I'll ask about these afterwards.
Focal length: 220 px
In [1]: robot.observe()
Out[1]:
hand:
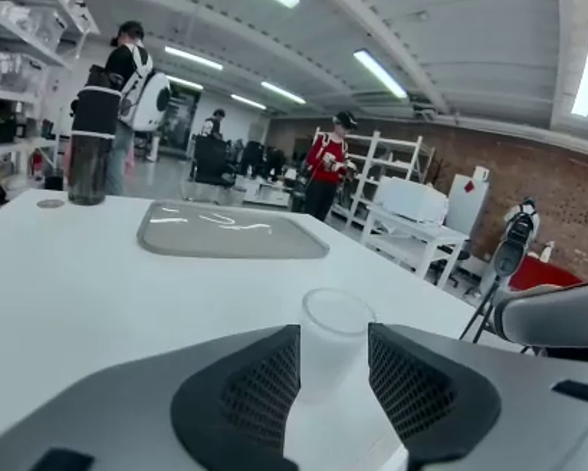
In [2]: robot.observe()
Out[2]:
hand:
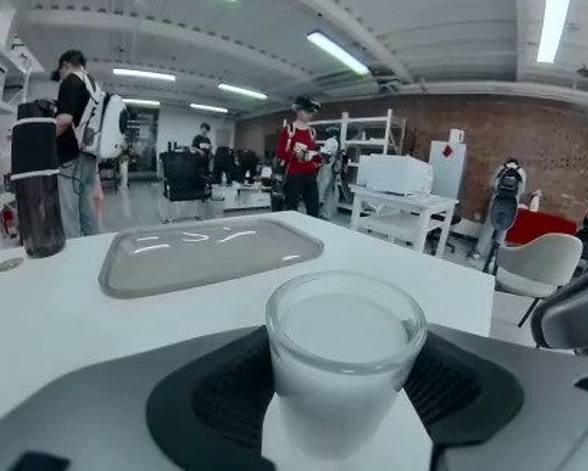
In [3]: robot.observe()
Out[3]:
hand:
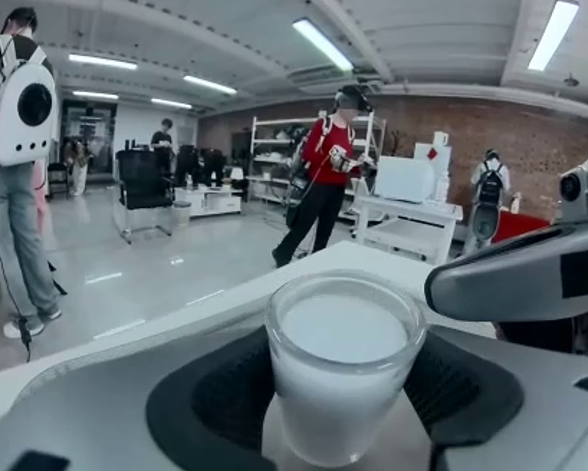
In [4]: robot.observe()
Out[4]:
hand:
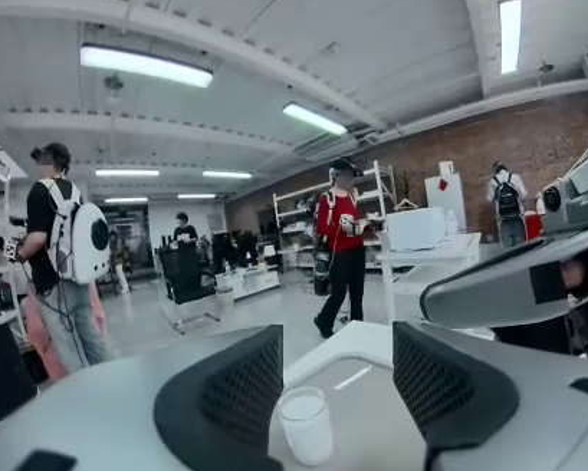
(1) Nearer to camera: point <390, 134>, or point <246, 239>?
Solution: Point <390, 134>.
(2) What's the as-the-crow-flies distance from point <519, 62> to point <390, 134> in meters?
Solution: 2.39m.
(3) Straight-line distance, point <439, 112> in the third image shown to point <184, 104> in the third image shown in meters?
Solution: 6.09m.
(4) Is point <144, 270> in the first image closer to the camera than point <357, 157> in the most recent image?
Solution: Yep.
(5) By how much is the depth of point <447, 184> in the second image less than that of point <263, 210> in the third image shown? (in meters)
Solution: 1.64m.
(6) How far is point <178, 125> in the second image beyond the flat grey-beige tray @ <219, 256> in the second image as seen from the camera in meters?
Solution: 5.22m.
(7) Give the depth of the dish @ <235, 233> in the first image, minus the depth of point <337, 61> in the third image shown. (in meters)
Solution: -1.95m.
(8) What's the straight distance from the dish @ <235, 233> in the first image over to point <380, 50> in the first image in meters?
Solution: 3.47m.
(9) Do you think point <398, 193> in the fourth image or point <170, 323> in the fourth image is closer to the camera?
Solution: Point <170, 323> in the fourth image.
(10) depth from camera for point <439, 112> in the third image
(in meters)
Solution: 2.76m.
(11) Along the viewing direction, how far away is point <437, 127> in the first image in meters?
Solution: 3.24m.
